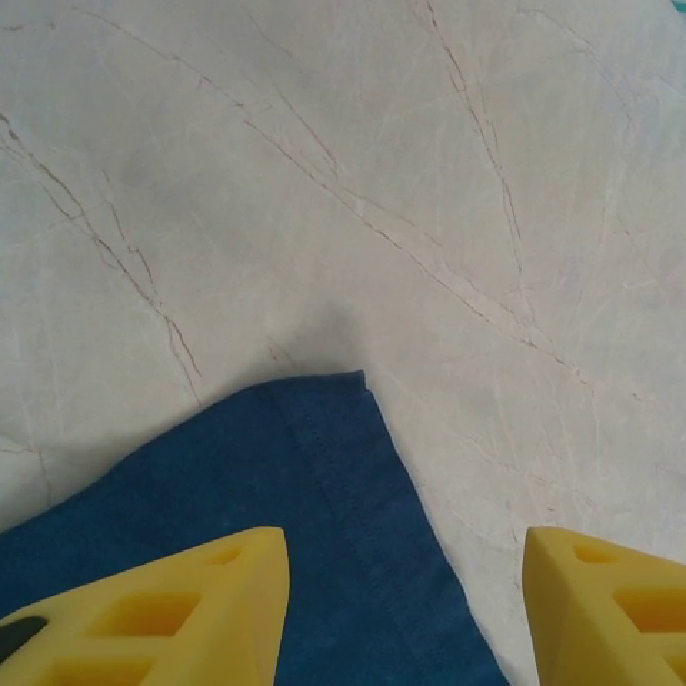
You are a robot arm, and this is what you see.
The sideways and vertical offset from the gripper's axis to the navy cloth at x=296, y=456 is 1 inch left and 1 inch down.
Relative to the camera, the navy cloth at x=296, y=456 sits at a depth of 6 inches.
